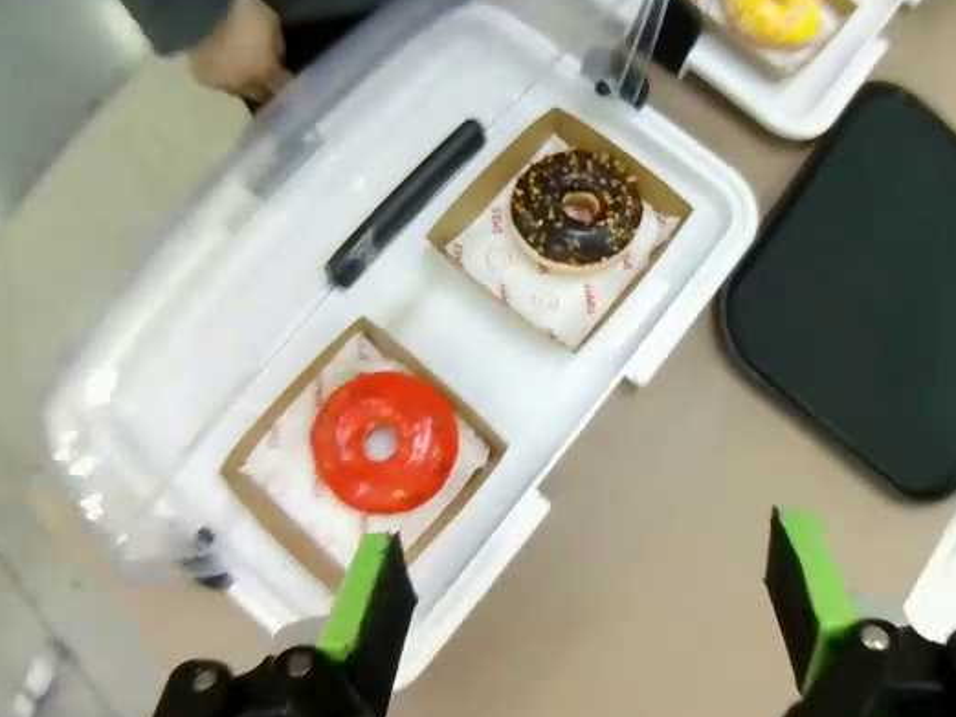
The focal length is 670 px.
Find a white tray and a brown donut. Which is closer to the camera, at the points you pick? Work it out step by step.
White tray: at (213, 332), depth ≈ 25.8 cm
Brown donut: at (577, 180), depth ≈ 45.6 cm
Depths: 25.8 < 45.6
Answer: white tray
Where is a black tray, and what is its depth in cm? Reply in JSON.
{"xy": [883, 299], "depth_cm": 50.0}
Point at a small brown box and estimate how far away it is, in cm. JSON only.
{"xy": [560, 125], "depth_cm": 48.0}
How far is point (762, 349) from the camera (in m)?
0.48
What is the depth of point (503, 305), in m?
0.45
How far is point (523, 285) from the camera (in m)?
0.46
